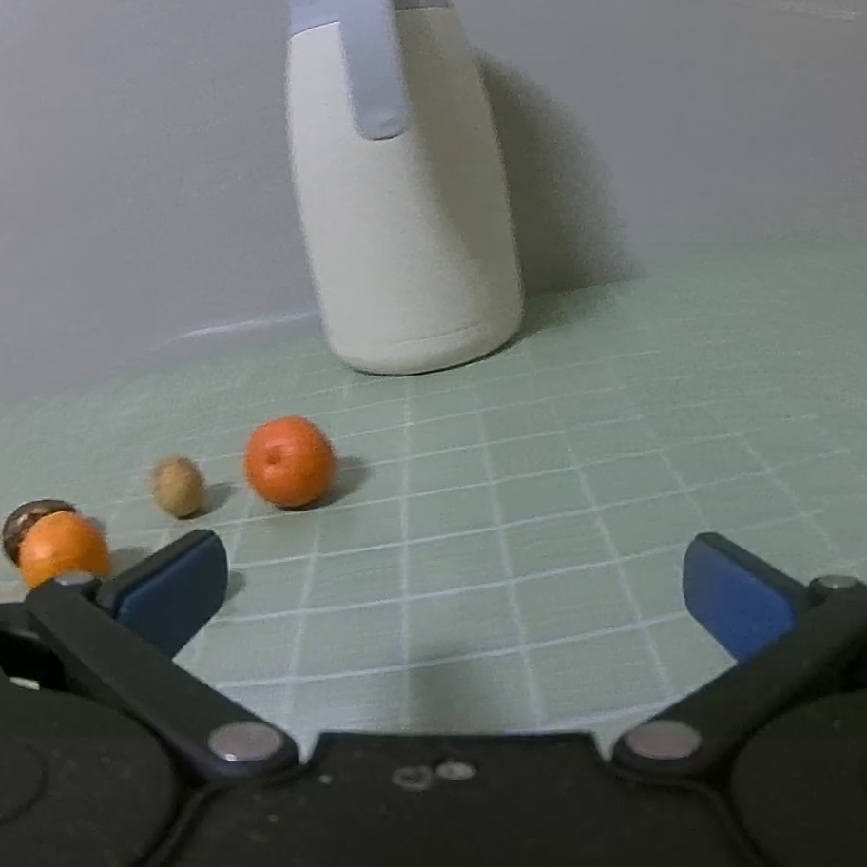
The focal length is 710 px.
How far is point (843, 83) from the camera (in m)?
0.464
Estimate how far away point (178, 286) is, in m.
0.512
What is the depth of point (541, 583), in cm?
22.2
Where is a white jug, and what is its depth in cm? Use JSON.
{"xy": [404, 202], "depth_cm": 36.4}
